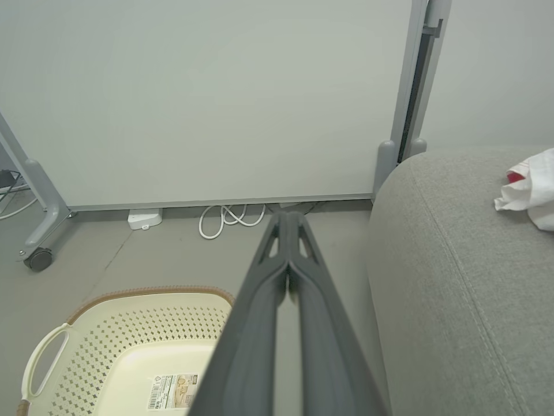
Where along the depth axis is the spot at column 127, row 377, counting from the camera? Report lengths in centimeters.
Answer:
It's roughly 52.2 centimeters from the lens.
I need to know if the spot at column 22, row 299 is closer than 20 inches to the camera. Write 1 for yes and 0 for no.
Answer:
0
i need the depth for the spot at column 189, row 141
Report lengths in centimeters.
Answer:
Its depth is about 70.7 centimeters.
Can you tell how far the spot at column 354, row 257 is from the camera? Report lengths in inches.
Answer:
Approximately 28.1 inches.
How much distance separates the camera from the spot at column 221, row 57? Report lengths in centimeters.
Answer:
Estimated at 58.6 centimeters.
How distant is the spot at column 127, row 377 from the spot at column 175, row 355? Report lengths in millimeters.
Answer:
88 millimeters or so.
